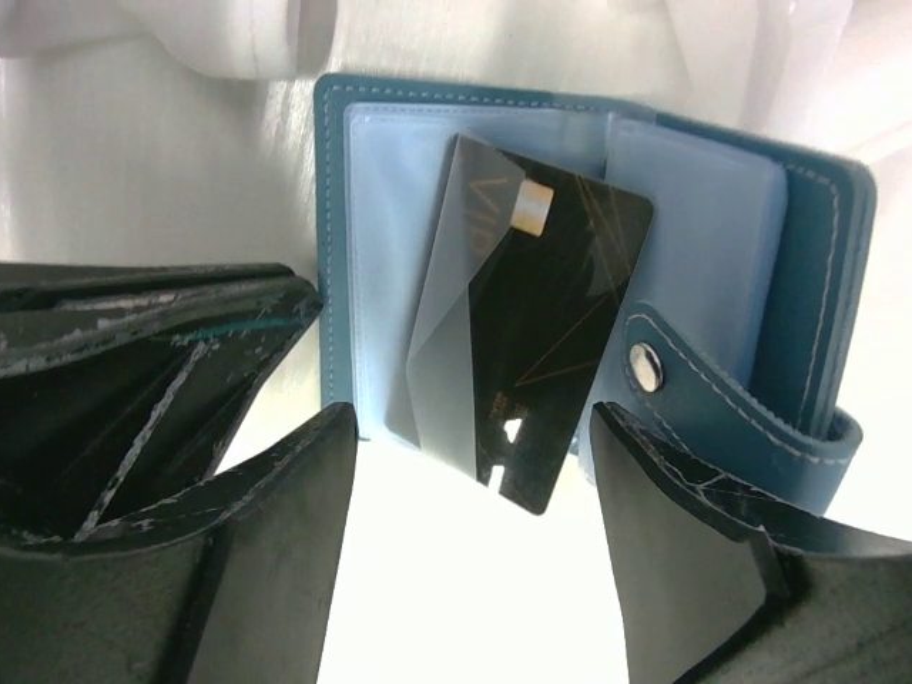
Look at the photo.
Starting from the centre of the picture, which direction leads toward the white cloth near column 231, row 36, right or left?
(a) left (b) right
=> a
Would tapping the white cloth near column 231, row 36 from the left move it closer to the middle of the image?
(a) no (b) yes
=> b
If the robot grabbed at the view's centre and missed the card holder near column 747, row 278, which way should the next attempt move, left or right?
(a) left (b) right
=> b
